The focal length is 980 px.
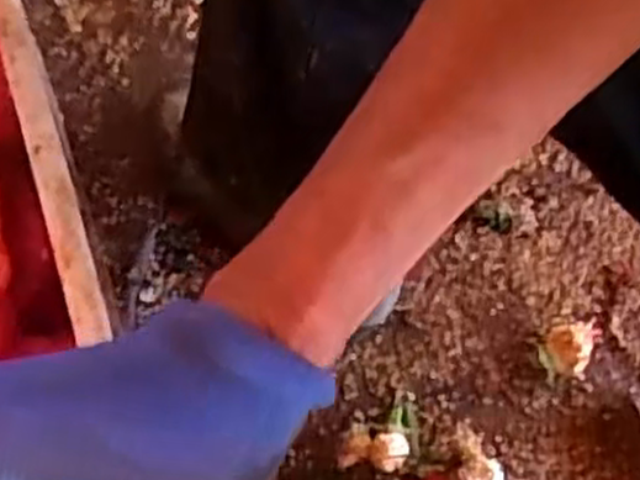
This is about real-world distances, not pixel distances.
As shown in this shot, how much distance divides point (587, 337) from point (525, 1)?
50.3 centimetres

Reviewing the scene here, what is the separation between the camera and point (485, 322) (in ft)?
2.701

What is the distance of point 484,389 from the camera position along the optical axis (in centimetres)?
80.3

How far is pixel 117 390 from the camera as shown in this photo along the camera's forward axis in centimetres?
28.0

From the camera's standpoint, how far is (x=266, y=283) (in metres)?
0.300

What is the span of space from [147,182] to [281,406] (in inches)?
22.11

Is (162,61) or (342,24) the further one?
(162,61)

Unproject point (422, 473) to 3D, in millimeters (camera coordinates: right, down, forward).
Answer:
(79, 180, 748)

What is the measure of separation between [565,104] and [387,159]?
0.261ft

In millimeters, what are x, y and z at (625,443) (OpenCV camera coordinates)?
(249, 166, 775)

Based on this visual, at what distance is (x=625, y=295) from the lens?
2.699 ft

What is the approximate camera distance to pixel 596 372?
2.619 feet

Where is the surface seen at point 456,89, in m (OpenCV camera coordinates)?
(0.044, -0.048, 0.312)

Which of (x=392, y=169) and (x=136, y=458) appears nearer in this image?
(x=136, y=458)

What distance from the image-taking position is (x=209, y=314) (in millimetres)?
294

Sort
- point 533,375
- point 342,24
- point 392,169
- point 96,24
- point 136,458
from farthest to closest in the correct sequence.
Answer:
point 96,24 > point 533,375 > point 342,24 > point 392,169 > point 136,458

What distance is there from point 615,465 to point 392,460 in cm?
18.5

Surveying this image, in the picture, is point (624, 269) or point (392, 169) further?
point (624, 269)

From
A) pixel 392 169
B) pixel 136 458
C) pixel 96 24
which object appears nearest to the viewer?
pixel 136 458

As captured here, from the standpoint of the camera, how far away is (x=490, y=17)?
0.322 metres

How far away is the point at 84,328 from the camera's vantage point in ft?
1.536

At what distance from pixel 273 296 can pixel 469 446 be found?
521 mm

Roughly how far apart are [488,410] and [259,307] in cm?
53.4
